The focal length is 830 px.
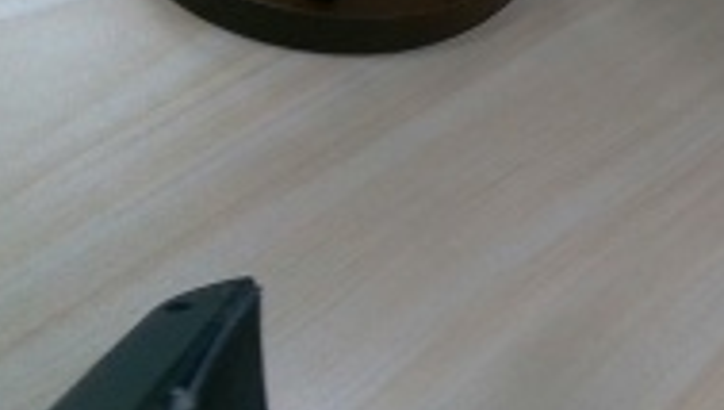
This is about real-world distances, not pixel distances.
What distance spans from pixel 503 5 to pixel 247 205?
8.7 cm

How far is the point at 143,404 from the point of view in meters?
0.069

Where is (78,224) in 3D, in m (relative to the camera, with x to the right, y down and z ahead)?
(-0.052, 0.004, 0.162)

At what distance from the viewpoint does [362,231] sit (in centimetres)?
16.7

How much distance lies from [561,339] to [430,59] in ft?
0.254

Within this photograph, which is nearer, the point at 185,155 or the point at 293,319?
the point at 293,319

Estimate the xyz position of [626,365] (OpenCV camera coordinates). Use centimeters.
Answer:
(5.0, 3.1, 15.2)

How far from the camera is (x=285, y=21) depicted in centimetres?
19.1

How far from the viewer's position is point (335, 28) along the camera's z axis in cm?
19.1

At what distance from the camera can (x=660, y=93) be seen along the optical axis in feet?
0.656

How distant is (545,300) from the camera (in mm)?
160

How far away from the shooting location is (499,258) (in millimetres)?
165

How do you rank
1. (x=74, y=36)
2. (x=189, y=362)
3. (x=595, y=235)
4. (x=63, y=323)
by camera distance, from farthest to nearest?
(x=74, y=36), (x=595, y=235), (x=63, y=323), (x=189, y=362)

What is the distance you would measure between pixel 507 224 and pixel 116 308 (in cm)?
7.7

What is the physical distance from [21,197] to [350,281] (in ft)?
0.207

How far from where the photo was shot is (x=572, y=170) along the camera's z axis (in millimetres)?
182

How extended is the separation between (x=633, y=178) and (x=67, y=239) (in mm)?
117

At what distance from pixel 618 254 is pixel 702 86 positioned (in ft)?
0.206

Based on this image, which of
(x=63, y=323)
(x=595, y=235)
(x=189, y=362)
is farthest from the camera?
(x=595, y=235)

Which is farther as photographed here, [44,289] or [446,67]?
[446,67]

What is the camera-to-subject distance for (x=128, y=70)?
0.616 feet

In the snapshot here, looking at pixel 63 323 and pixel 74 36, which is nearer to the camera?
pixel 63 323

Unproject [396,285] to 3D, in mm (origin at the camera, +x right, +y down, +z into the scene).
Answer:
(7, 16, 159)
